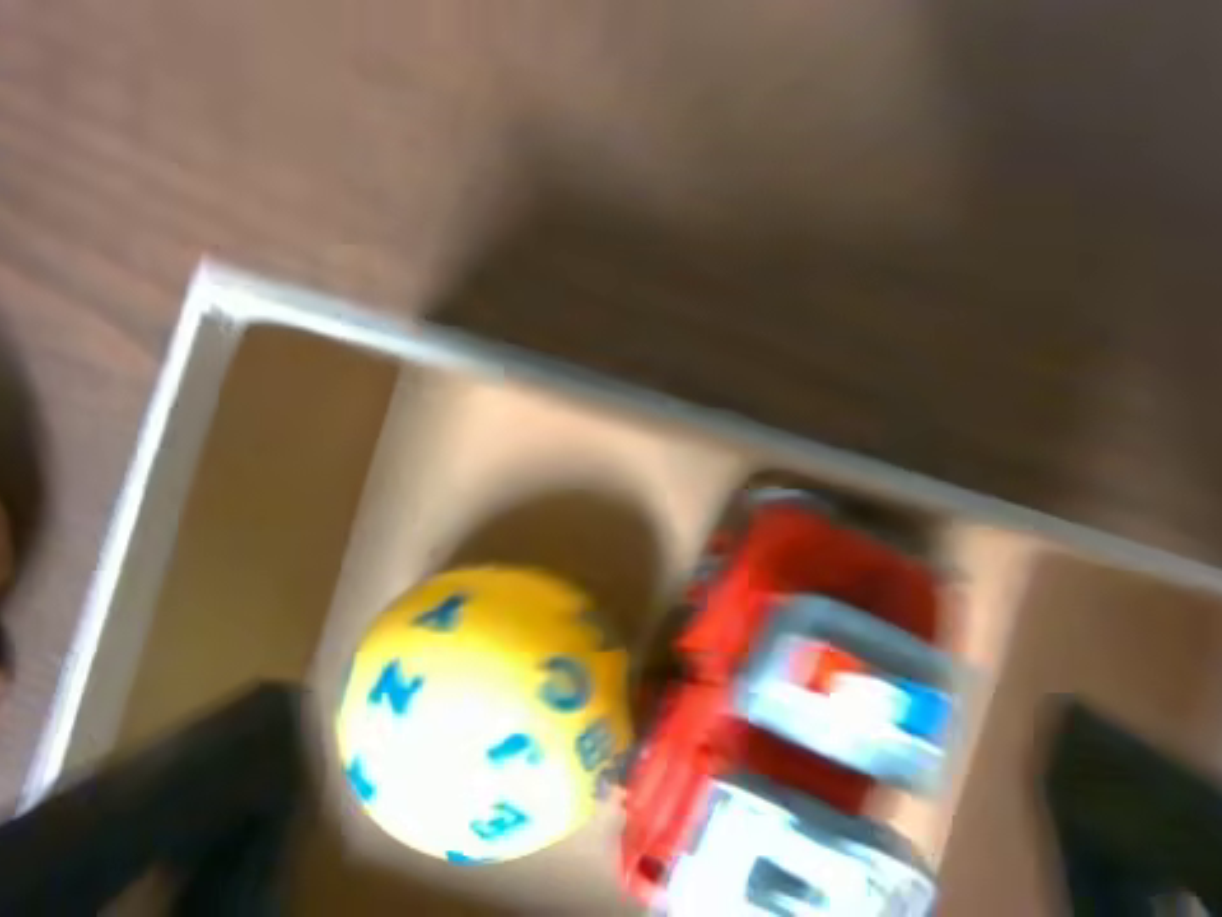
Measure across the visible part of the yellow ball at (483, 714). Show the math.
Real span ≈ 6.4 cm
Edge pixels: (483, 569), (483, 859)
Apparent span = 859 - 569 = 290 px
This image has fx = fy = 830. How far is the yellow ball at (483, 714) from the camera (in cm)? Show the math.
Distance = focal length · real span / apparent span = 830 · 6.4 / 290 = 18.3 cm
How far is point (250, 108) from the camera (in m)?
0.235
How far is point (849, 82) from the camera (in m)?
0.235
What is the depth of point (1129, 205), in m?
0.236
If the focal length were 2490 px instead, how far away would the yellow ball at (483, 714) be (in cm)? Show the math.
Distance = focal length · real span / apparent span = 2490 · 6.4 / 290 = 55.0 cm
